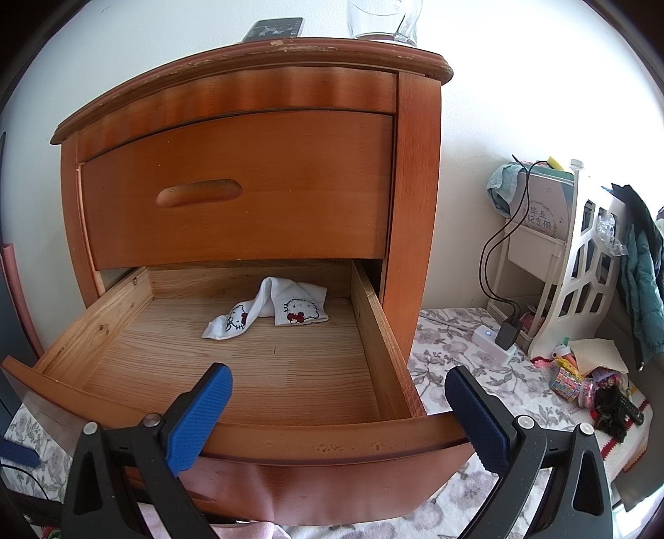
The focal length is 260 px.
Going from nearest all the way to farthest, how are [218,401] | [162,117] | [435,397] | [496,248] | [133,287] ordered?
[218,401], [162,117], [133,287], [435,397], [496,248]

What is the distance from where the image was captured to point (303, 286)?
347 millimetres

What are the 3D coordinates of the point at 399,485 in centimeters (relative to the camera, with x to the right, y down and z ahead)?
(3.1, 9.5, 9.5)

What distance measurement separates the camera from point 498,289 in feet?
2.281

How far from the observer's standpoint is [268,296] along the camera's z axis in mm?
321

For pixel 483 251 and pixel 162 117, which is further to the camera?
pixel 483 251

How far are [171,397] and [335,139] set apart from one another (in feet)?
0.951

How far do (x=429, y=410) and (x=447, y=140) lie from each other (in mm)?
611

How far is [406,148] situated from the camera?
0.201 m

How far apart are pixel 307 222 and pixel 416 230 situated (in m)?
0.107

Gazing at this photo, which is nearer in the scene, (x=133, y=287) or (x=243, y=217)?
(x=243, y=217)

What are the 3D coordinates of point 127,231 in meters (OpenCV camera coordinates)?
(-0.241, -0.069, 0.213)

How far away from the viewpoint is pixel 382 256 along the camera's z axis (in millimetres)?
255

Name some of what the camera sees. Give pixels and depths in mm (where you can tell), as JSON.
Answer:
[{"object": "glass", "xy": [382, 20]}, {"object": "socks", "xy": [270, 311], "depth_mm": 320}, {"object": "white rack", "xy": [581, 265]}]

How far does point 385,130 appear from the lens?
19.8 cm

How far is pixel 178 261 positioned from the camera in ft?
0.779

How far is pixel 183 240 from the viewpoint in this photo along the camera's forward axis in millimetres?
228

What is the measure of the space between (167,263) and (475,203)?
69.6cm
